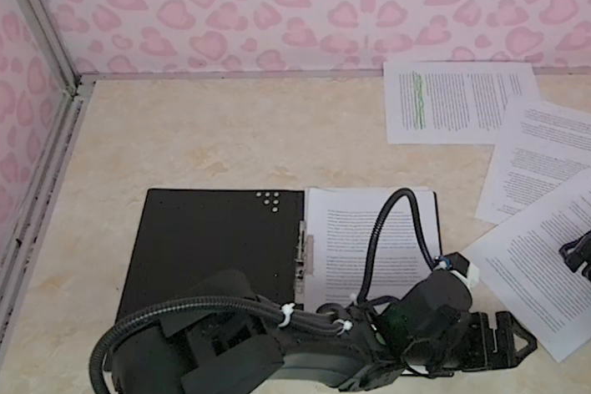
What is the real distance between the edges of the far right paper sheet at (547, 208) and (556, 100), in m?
0.237
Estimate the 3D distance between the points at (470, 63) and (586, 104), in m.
0.234
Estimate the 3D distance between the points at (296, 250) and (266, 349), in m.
0.487
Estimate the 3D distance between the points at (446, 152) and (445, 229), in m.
0.163
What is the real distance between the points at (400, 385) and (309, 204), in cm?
31.6
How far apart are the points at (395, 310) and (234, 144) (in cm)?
52.9
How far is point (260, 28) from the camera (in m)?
1.188
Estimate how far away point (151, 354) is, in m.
0.498
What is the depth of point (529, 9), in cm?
116.7
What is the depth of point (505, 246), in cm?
99.3
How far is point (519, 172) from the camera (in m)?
1.087
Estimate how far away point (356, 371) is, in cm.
63.1
